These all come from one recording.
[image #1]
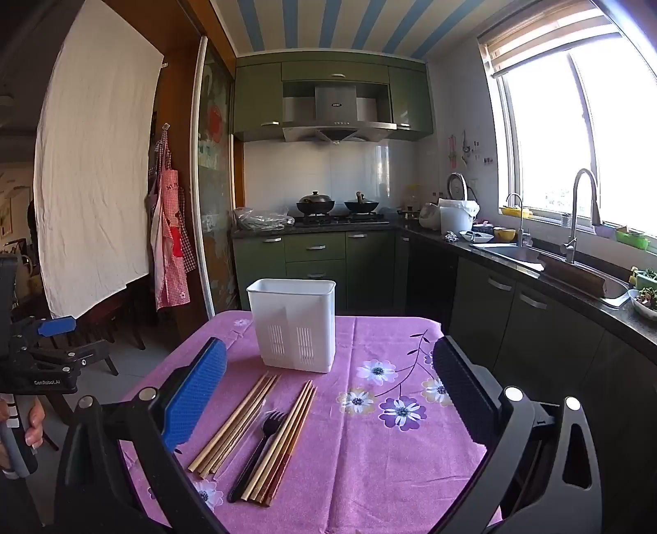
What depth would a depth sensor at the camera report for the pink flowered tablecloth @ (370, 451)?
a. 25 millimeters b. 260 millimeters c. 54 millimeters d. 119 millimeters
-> b. 260 millimeters
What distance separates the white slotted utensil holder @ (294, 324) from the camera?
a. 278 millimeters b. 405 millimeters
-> b. 405 millimeters
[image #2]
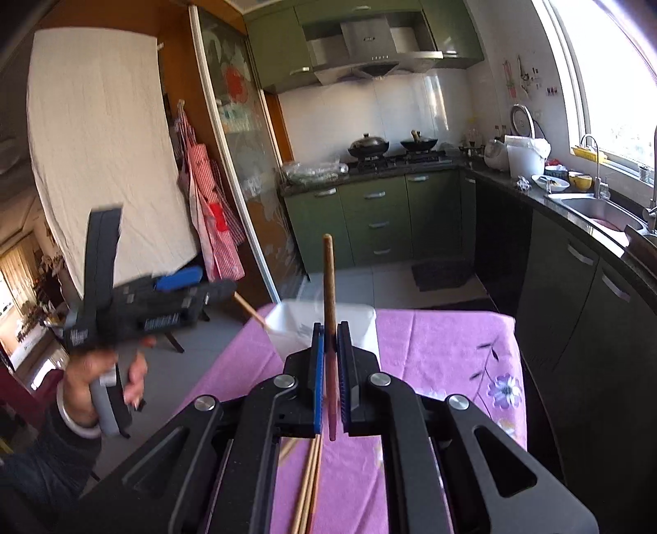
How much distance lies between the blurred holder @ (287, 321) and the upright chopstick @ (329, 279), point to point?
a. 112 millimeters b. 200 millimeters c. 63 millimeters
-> b. 200 millimeters
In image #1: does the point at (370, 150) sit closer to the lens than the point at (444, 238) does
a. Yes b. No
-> b. No
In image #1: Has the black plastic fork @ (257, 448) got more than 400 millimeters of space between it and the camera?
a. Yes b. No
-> b. No
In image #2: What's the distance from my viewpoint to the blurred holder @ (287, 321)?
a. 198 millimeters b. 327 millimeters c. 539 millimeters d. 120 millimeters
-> b. 327 millimeters
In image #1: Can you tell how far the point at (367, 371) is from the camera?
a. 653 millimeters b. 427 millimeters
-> b. 427 millimeters
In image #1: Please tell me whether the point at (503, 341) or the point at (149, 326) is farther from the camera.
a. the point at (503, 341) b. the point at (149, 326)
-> b. the point at (149, 326)
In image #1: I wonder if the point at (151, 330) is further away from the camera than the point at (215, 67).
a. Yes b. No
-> a. Yes
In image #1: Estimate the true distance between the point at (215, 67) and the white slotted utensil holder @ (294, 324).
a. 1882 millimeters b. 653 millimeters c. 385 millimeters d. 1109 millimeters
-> a. 1882 millimeters
